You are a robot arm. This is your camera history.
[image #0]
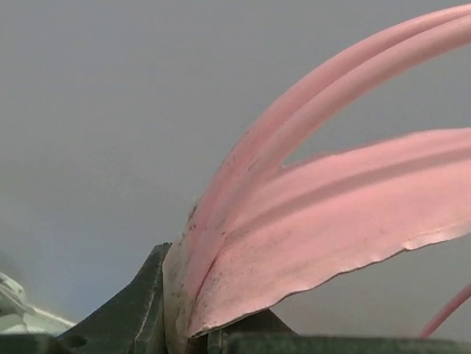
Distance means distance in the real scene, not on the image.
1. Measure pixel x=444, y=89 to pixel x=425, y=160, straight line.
~18.8 in
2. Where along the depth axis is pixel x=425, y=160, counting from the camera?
~3.9 in
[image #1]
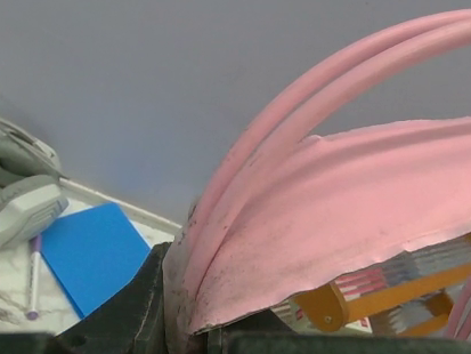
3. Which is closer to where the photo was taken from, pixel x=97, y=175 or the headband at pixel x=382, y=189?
The headband at pixel x=382, y=189
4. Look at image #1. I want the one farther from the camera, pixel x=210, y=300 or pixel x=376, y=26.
Pixel x=376, y=26
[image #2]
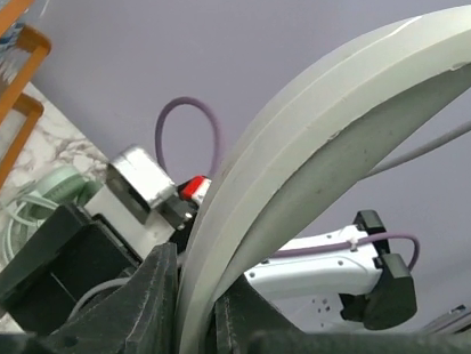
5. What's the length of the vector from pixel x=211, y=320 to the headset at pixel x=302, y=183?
~1.5 in
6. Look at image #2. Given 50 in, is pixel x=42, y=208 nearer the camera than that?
Yes
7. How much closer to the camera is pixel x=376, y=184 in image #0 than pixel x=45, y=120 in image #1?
21.3 in
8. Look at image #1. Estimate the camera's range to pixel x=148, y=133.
~25.7 in
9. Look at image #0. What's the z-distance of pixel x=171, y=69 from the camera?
~19.6 in
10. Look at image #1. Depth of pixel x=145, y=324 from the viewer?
~3.1 in
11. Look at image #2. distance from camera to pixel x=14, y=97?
~26.7 in
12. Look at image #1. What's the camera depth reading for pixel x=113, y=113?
~24.8 in
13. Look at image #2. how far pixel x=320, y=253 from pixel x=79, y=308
~10.2 in
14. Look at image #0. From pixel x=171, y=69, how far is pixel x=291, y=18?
~5.4 in
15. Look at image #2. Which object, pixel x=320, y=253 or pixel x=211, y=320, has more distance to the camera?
Pixel x=320, y=253
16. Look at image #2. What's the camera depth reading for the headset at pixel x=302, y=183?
~4.1 in
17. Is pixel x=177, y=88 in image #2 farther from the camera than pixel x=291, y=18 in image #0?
Yes
